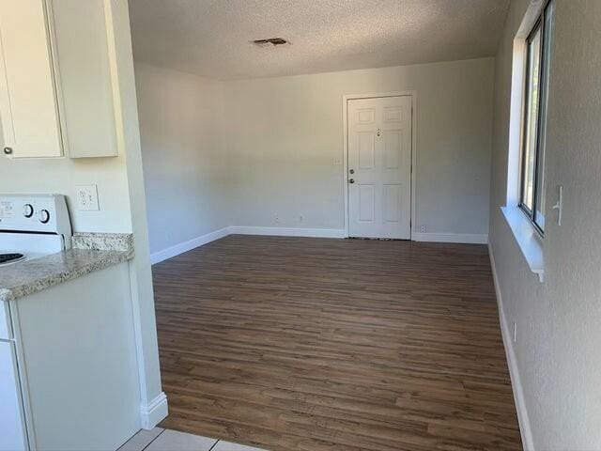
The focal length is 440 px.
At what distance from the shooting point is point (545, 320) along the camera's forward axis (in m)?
1.62

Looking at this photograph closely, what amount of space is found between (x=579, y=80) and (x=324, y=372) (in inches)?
81.2

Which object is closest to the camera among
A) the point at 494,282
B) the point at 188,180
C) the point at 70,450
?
the point at 70,450

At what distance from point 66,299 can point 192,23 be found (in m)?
2.85

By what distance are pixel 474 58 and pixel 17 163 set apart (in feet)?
17.6

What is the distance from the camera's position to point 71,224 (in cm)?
213

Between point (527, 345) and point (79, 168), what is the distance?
7.38 ft

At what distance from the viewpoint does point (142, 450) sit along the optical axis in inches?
80.4

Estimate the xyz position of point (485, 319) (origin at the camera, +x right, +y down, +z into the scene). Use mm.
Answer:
(1432, 729, 3400)

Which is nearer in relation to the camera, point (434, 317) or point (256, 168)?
point (434, 317)

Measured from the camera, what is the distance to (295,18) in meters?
3.72

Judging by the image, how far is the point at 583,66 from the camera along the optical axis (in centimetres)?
118

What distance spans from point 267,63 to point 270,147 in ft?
5.03

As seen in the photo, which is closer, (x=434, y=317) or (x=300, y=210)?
(x=434, y=317)

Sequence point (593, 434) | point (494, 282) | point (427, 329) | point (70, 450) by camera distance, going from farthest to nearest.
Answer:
point (494, 282) > point (427, 329) > point (70, 450) > point (593, 434)

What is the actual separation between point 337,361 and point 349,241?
149 inches

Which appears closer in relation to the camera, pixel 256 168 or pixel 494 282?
pixel 494 282

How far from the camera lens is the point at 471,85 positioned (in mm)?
5773

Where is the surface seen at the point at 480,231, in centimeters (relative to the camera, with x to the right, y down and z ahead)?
(247, 8, 604)

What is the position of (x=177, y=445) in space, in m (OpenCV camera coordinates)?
(-0.57, 1.03, 2.06)

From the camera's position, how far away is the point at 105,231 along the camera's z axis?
2088 millimetres

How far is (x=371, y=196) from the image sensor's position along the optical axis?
650 centimetres

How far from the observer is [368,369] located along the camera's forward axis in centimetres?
270
